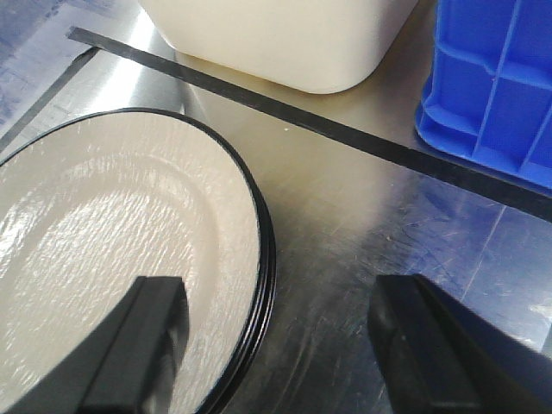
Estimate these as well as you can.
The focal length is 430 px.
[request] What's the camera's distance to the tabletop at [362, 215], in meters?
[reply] Approximately 0.282 meters.
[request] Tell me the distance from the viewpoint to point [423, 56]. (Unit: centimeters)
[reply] Approximately 33.7 centimeters.
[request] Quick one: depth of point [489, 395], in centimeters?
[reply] Approximately 6.8 centimeters.
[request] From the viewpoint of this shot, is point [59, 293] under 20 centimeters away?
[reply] No.
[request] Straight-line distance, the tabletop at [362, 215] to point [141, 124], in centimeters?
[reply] Approximately 16.3 centimeters.
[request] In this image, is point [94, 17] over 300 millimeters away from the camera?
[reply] Yes.
